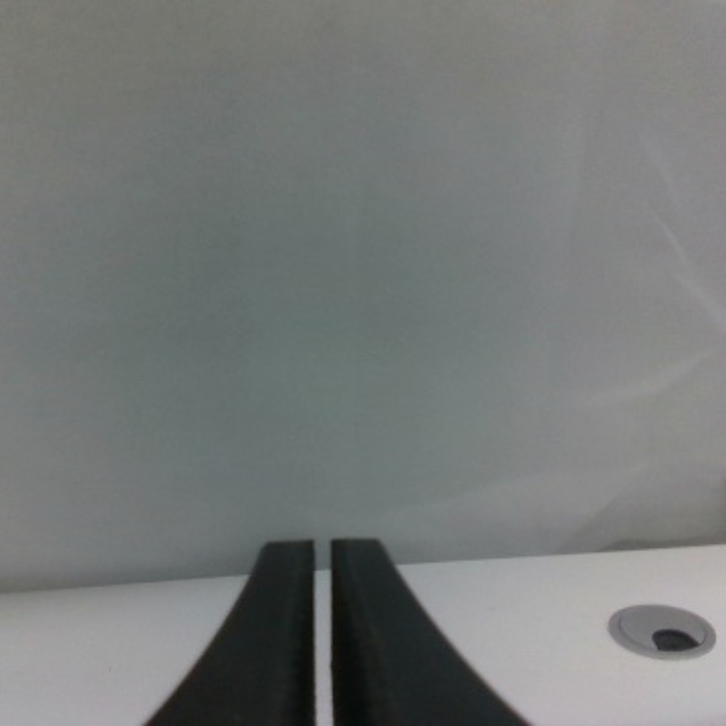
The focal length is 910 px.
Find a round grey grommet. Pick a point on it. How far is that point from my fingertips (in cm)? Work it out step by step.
Where the fingertips would meet: at (338, 614), depth ~ 11.9 cm
Round grey grommet: at (660, 632), depth ~ 50.5 cm
Forward = object depth - fingertip depth = 50.5 - 11.9 = 38.6 cm
Right of the fingertips ~ 20.1 cm
Down from the fingertips ~ 11.3 cm
Total distance = sqrt(forward**2 + right**2 + down**2) = sqrt(38.6**2 + 20.1**2 + 11.3**2) = 45.0 cm
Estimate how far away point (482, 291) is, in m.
0.581
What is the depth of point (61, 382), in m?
0.578
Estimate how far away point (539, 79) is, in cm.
54.9
